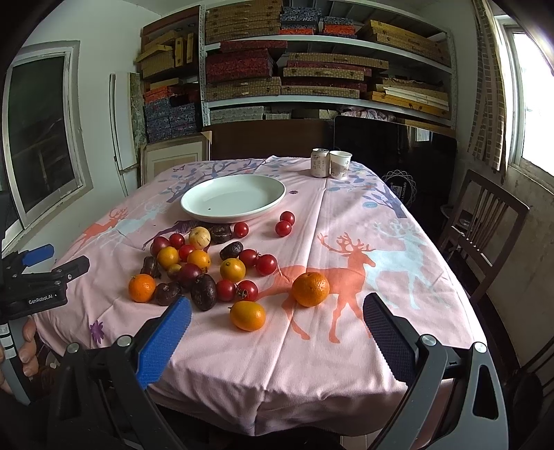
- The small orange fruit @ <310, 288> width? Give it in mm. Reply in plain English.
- Roughly 46 mm.
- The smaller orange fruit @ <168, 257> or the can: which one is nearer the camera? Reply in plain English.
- That would be the smaller orange fruit.
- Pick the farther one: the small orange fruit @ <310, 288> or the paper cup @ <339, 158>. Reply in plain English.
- The paper cup is more distant.
